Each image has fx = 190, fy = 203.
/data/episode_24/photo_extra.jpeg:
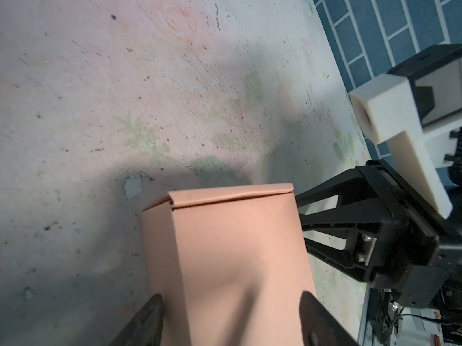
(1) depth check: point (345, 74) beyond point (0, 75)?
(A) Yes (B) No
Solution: (A)
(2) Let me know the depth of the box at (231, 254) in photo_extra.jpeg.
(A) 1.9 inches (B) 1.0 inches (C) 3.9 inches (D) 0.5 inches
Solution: (C)
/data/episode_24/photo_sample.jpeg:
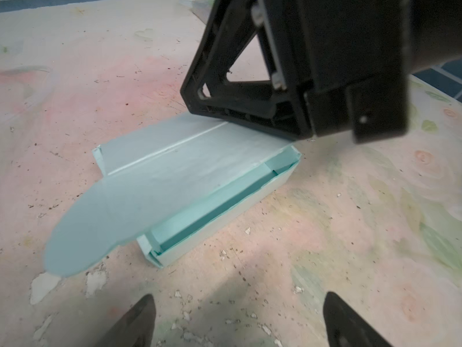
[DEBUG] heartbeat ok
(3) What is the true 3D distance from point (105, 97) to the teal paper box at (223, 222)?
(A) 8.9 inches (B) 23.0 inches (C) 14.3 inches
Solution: (A)
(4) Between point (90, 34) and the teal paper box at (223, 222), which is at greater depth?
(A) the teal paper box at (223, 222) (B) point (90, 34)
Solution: (B)
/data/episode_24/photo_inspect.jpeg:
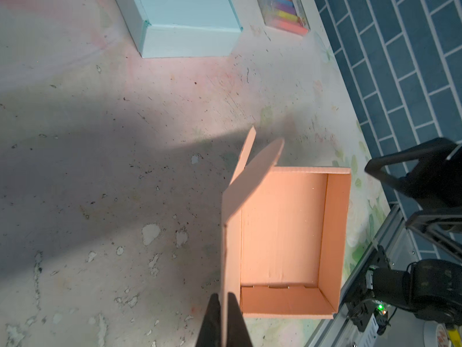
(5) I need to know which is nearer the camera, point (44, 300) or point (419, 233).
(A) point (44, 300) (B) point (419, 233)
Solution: (A)
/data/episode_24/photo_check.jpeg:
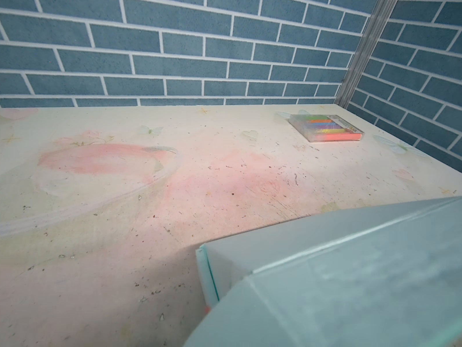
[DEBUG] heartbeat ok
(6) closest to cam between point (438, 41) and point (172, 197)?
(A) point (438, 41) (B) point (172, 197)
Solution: (B)
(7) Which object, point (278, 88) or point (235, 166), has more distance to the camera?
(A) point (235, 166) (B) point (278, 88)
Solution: (B)
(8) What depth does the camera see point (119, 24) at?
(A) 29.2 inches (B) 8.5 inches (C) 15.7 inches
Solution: (C)
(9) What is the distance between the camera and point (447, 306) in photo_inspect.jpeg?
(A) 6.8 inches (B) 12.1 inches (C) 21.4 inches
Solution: (B)
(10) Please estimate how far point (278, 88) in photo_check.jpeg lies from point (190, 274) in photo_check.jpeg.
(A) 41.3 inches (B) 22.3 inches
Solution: (B)
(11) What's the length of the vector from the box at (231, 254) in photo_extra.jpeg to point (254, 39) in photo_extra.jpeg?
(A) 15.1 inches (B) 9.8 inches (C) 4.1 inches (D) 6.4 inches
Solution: (B)
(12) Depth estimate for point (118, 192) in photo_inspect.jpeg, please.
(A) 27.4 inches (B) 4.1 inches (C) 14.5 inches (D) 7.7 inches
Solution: (D)
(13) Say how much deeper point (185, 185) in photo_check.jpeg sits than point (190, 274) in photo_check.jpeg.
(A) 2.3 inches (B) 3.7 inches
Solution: (B)
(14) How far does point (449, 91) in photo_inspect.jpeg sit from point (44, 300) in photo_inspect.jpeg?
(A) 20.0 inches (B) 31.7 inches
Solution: (B)
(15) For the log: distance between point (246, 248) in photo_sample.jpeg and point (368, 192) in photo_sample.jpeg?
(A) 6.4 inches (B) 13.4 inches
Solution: (A)
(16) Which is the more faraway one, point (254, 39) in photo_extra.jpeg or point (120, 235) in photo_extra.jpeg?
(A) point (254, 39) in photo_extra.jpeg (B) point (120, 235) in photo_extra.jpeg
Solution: (A)
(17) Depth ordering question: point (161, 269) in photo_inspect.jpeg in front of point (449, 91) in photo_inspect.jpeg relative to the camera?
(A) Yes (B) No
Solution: (A)
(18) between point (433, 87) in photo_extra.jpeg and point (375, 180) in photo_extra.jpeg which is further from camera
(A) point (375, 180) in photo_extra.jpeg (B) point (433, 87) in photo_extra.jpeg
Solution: (A)
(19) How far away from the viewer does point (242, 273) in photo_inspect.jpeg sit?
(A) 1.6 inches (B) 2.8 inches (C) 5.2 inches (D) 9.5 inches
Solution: (D)
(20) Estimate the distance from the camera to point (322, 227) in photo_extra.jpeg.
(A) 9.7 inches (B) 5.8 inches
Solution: (B)
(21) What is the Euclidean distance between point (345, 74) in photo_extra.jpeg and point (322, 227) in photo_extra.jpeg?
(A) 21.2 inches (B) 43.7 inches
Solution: (A)
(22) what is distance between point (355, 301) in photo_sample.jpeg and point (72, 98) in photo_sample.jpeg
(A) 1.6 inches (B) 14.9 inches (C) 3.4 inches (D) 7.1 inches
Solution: (B)
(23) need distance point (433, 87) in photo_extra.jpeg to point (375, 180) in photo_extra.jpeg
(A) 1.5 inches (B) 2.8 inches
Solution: (B)
